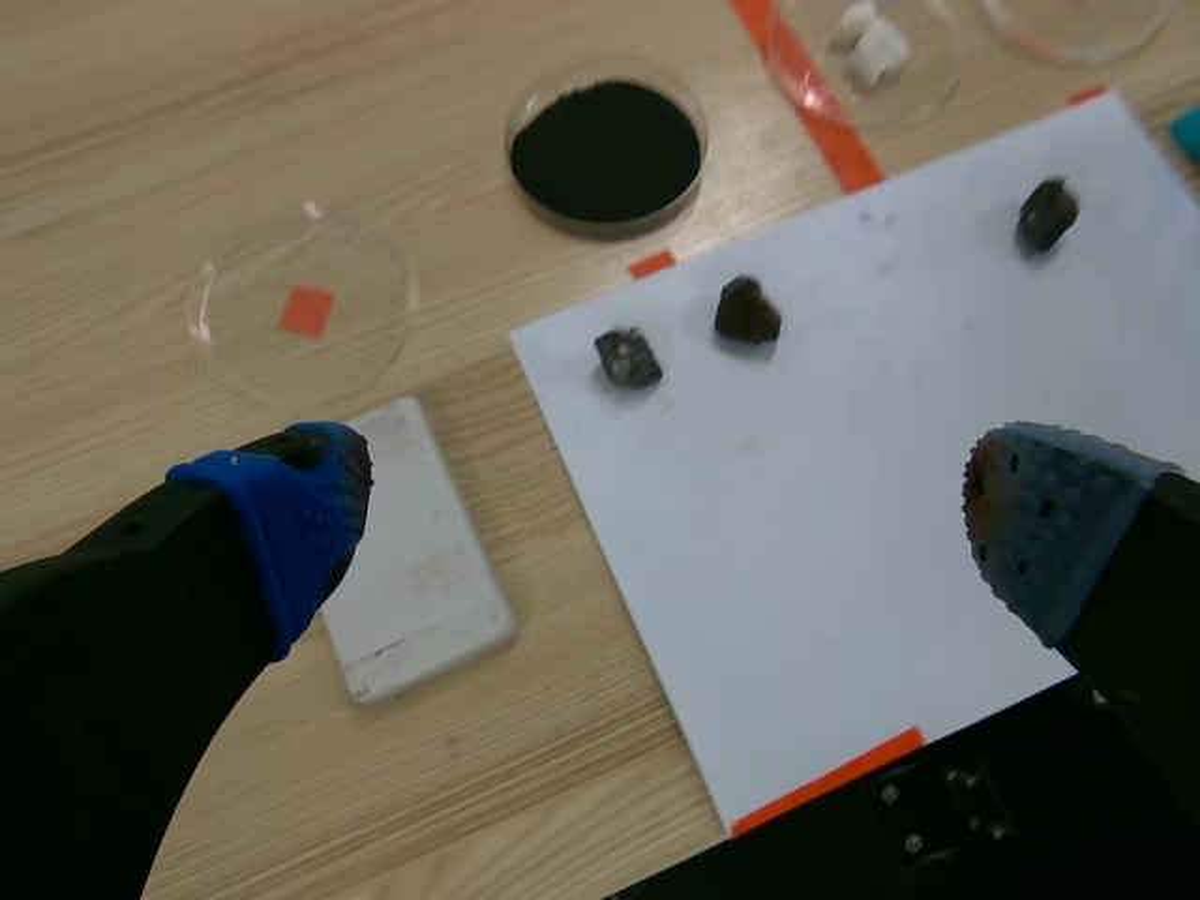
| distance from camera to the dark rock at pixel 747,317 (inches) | 11.4 |
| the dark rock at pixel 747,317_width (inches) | 1.0 |
